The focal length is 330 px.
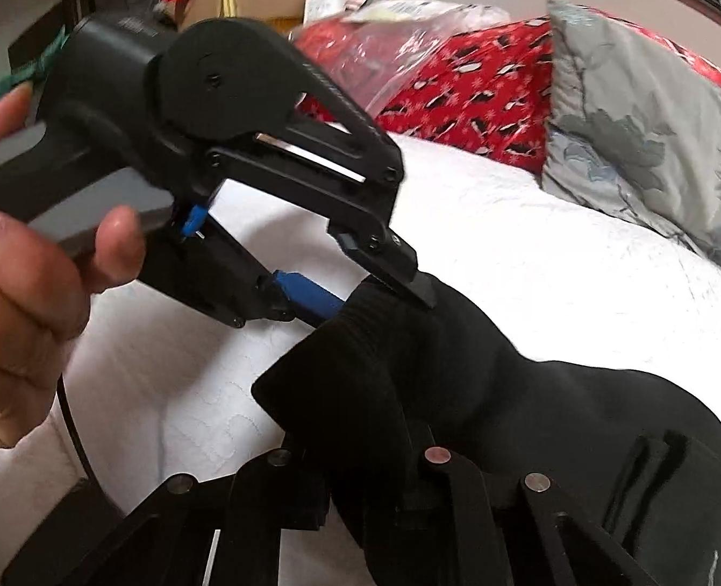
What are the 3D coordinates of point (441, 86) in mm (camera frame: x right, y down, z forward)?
(132, -335, 450)

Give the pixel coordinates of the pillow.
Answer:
(669, 126)

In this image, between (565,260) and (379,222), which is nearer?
(379,222)

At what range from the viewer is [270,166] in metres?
0.089

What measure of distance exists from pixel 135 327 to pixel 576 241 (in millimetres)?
405

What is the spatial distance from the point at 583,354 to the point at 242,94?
22.8 cm

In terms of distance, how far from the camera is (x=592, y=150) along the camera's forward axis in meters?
0.317

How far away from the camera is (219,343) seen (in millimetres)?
207

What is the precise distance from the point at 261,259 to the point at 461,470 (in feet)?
0.789

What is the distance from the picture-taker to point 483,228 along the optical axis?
11.35 inches

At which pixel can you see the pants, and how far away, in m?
[534, 411], 0.128 m

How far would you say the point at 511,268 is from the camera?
0.807 feet

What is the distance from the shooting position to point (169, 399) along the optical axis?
0.589ft

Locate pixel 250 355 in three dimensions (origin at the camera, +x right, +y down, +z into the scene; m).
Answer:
(-0.069, 0.039, 0.198)

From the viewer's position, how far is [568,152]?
1.099ft

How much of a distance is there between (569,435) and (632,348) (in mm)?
122

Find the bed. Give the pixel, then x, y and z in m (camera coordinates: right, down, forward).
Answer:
(561,261), at (0.175, -0.029, 0.250)

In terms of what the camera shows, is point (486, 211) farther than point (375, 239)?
Yes

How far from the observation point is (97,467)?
0.150 meters

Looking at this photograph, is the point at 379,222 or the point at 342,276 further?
the point at 342,276
